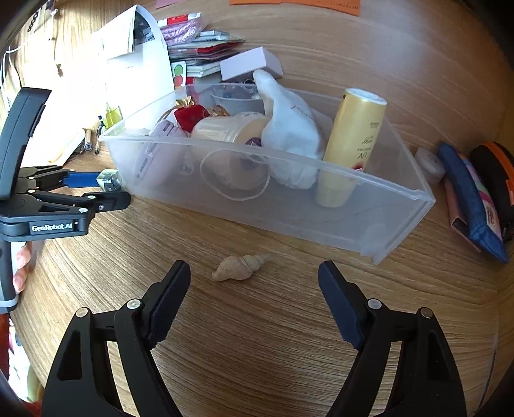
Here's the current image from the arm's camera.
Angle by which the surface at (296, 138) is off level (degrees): 71°
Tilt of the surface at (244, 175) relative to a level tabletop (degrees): 83°
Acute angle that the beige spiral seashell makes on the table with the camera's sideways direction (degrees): 17°
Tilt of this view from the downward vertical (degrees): 42°
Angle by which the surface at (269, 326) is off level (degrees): 0°
